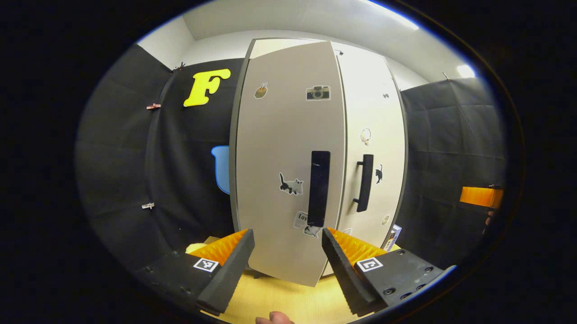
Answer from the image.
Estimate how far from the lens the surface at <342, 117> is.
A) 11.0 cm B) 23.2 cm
B
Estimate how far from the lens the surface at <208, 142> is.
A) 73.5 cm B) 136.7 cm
A
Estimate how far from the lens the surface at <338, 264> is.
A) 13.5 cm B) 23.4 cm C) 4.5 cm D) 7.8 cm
D
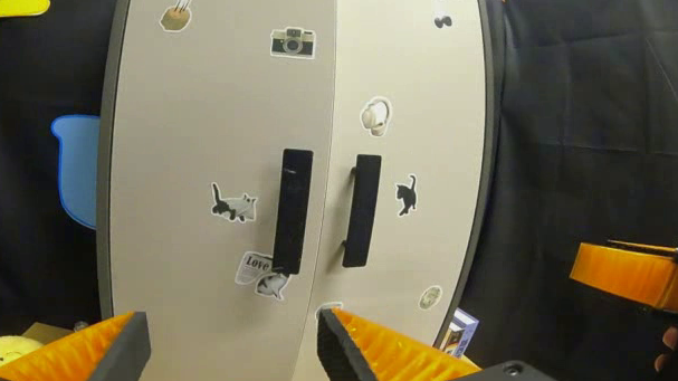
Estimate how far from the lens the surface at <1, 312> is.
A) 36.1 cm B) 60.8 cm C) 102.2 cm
B
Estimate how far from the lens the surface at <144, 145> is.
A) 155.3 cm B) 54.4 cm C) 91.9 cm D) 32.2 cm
D
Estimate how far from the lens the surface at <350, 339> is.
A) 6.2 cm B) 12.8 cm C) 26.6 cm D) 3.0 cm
B
